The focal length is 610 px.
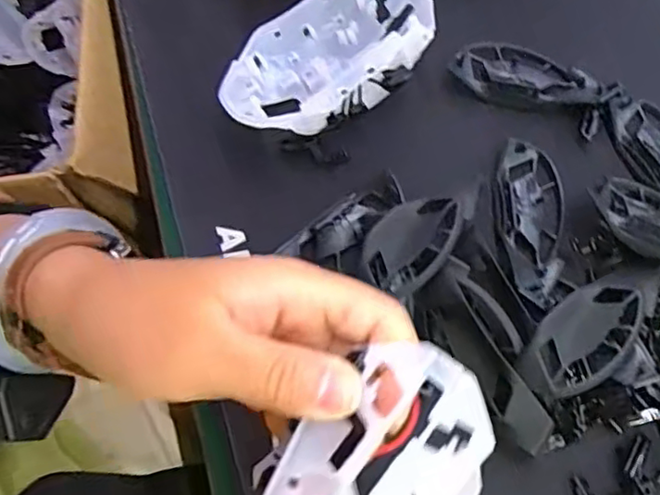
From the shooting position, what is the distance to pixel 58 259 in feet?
0.791

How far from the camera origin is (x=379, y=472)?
196 mm

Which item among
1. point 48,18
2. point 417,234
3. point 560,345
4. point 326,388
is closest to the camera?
point 326,388

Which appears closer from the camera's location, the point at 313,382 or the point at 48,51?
the point at 313,382

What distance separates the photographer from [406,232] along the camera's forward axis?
0.293 m

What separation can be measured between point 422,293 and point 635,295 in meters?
0.096

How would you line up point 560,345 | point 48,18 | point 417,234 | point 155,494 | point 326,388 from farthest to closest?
point 48,18, point 155,494, point 417,234, point 560,345, point 326,388

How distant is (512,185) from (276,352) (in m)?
0.158

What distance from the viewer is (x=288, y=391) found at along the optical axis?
0.638 ft

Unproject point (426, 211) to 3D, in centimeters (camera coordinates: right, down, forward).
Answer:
(4.7, -1.8, 29.5)

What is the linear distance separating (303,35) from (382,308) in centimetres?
18.6

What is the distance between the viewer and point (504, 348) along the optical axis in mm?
267

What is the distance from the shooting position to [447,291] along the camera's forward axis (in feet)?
0.913

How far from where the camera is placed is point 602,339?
0.259 metres

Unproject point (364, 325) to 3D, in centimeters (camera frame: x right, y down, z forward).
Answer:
(1.2, 2.7, 21.3)

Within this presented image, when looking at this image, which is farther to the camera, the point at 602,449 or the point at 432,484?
the point at 602,449

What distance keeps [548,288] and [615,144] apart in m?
0.086

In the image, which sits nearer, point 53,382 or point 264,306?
point 264,306

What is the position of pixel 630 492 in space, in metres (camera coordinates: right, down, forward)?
(0.133, 0.109, 0.259)

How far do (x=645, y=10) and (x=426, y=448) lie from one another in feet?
1.237

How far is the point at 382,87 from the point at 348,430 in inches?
7.08

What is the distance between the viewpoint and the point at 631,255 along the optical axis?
0.276 m

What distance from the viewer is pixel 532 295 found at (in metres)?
0.277
